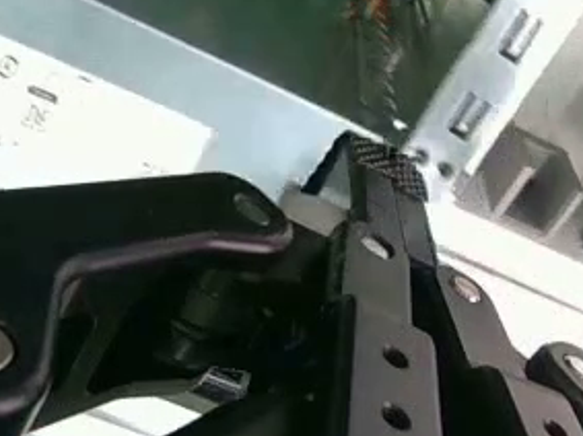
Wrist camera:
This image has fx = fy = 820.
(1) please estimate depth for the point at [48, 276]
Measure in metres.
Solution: 0.086 meters
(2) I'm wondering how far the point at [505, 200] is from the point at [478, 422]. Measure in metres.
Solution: 0.257 meters
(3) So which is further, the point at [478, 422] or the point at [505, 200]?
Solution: the point at [505, 200]
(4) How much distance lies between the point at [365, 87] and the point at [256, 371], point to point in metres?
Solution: 0.133 meters
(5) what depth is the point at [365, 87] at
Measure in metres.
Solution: 0.231 meters
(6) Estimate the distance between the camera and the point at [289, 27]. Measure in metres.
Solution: 0.246 meters
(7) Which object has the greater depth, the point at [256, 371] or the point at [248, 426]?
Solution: the point at [256, 371]
